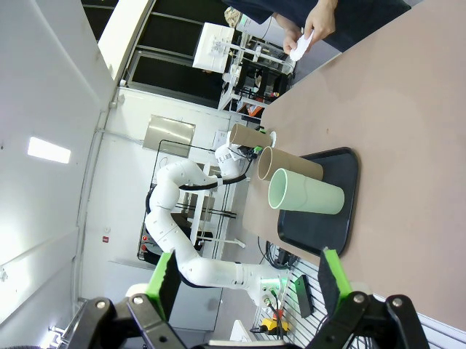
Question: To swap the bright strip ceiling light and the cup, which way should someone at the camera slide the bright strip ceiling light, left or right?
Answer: Right

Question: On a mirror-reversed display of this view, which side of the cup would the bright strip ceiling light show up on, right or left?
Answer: Right

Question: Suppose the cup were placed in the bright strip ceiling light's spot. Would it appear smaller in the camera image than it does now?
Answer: Yes

